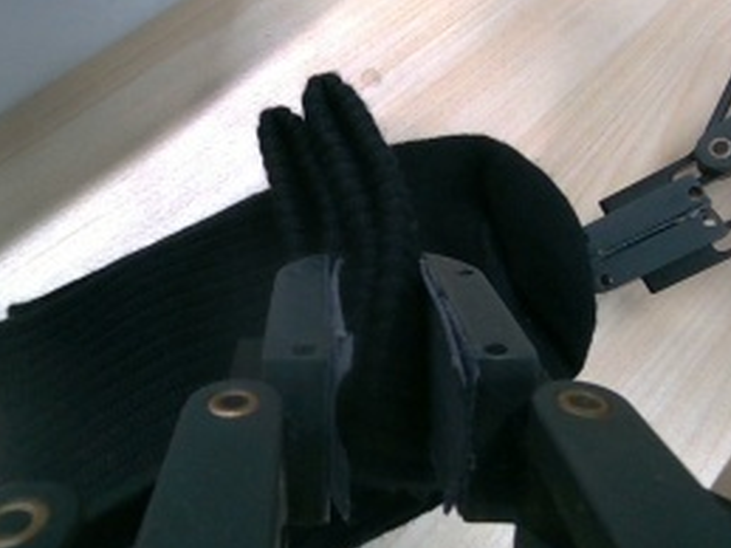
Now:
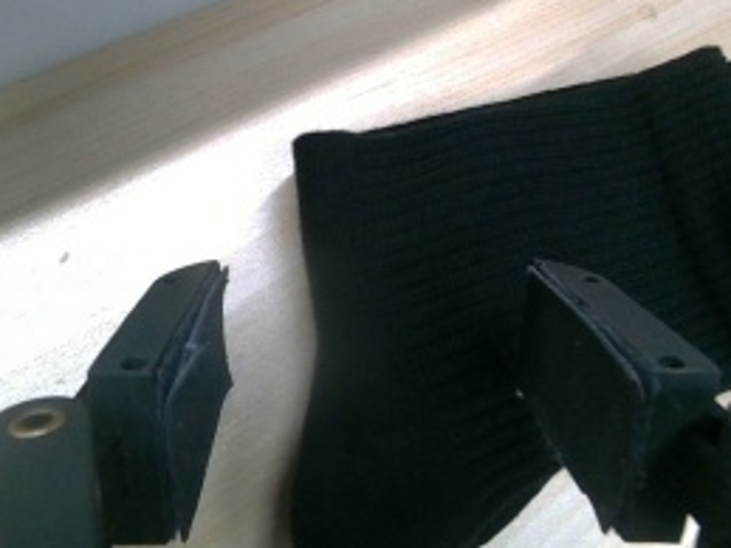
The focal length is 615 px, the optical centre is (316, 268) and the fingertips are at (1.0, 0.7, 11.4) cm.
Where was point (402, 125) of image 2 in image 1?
[87, 276]
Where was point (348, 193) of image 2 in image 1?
[9, 371]
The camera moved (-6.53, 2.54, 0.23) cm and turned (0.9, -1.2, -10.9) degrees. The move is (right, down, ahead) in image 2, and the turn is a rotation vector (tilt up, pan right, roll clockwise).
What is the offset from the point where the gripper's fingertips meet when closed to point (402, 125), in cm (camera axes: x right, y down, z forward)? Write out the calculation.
In image 1: (87, 276)
Lens distortion: small
Corrected for the turn = (87, 276) rotated by (-0.9, 1.2, 10.9) degrees = (103, 244)
Disparity in x = 103 - 402 = -299 px
Pixels from centre = 103 - 316 = -213 px
Depth = (focal length × move right - pixels from centre × move ahead) / disparity = (615 × (-6.53) - (-213) × 0.23) / (-299) = (-4015.95 - (-48.99)) / (-299) = -3966.96 / (-299) = 13.3 cm
Right of the camera = (x - centre x) × depth / focal length = (402 - 316) × 13.3 / 615 = 1.9 cm
Down from the camera = (y - centre y) × depth / focal length = (125 - 268) × 13.3 / 615 = -3.1 cm
From the fingertips = (right, down, depth) - fingertips = (1.9, -3.1, 13.3) - (1.0, 0.7, 11.4) = (0.9, -3.8, 1.9) cm
Is that point where the fingertips would close? no
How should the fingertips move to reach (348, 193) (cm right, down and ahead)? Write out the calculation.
In image 1: (9, 371)
Lens distortion: small
Corrected for the turn = (9, 371) rotated by (-0.9, 1.2, 10.9) degrees = (10, 322)
Disparity in x = 10 - 348 = -338 px
Pixels from centre = 10 - 316 = -306 px
Depth = (focal length × move right - pixels from centre × move ahead) / disparity = (615 × (-6.53) - (-306) × 0.23) / (-338) = (-4015.95 - (-70.38)) / (-338) = -3945.57 / (-338) = 11.7 cm
Right of the camera = (x - centre x) × depth / focal length = (348 - 316) × 11.7 / 615 = 0.6 cm
Down from the camera = (y - centre y) × depth / focal length = (193 - 268) × 11.7 / 615 = -1.4 cm
From the fingertips = (right, down, depth) - fingertips = (0.6, -1.4, 11.7) - (1.0, 0.7, 11.4) = (-0.4, -2.1, 0.3) cm
Is that point where the fingertips would close? no
